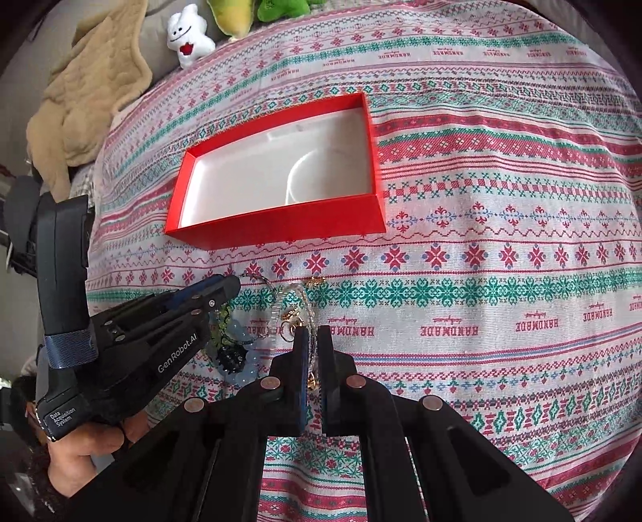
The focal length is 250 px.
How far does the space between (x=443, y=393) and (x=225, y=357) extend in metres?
0.170

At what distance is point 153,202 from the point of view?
0.913 feet

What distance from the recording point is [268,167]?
18.3 cm

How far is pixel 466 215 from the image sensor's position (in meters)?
0.149

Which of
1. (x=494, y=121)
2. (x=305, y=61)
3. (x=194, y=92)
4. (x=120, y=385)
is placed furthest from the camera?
(x=194, y=92)

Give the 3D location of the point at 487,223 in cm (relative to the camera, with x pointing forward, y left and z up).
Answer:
(13.9, -12.1, 3.3)

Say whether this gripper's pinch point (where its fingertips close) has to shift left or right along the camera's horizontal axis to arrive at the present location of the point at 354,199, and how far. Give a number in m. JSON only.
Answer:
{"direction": "right", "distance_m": 0.021}

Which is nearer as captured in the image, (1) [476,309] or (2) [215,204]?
(1) [476,309]

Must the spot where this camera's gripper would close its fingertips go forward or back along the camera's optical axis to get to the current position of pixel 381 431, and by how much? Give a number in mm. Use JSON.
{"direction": "back", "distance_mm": 76}

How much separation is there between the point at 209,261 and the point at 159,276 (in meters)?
0.070

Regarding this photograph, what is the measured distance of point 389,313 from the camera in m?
0.155

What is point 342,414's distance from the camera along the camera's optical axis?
66 millimetres

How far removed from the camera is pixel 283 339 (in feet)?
0.596

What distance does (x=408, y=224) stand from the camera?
0.554 ft

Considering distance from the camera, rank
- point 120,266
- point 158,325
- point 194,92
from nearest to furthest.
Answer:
point 158,325 → point 120,266 → point 194,92

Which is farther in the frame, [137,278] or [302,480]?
[137,278]

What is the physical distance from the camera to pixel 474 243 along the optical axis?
141mm

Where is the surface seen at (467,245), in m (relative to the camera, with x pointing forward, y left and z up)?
(0.144, -0.104, 0.018)

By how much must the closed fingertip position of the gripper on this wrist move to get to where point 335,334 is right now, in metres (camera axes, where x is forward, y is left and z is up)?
(0.036, -0.013, -0.007)

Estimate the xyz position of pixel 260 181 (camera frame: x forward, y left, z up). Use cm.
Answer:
(18.4, 4.3, 7.1)

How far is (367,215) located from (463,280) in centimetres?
7.8

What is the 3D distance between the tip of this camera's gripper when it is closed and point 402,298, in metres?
0.066

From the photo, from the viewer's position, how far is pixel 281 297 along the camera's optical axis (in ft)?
0.618

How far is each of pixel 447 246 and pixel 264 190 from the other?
5.49 inches

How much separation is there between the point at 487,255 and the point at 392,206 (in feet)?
0.260

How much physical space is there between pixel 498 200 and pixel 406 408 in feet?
0.530

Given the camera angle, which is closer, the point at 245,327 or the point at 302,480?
the point at 302,480
